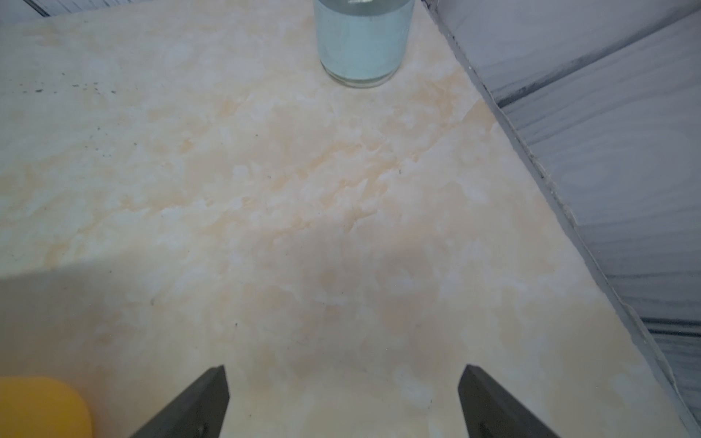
less depth (point x=609, y=197 vs point x=232, y=343): point x=232, y=343
range to point x=560, y=82 (cm): 20.7
measured depth of point x=341, y=119 (cm): 21.4
depth of point x=325, y=53 (cm): 21.1
point x=512, y=163 camera range (cm): 20.5
depth of point x=450, y=86 (cm): 23.3
3D dist point x=325, y=53 to point x=341, y=119 (cm): 5.4
point x=450, y=86 / point x=512, y=163 distance (cm): 8.9
